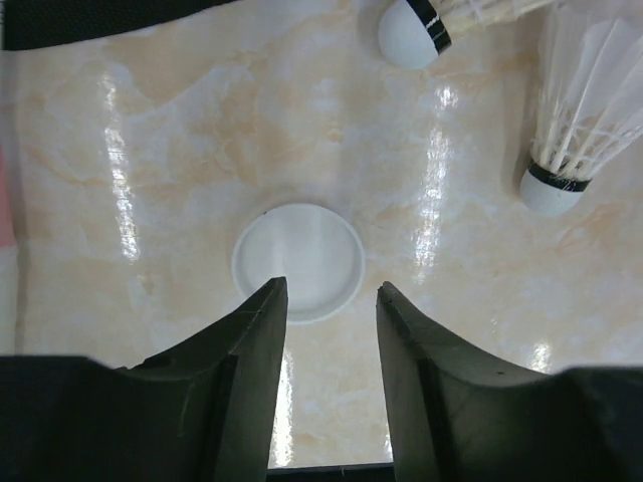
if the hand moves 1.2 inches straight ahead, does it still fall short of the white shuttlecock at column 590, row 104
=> yes
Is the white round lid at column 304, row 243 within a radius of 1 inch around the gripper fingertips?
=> no
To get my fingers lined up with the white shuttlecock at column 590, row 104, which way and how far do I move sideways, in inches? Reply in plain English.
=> Approximately 3.8 inches right.
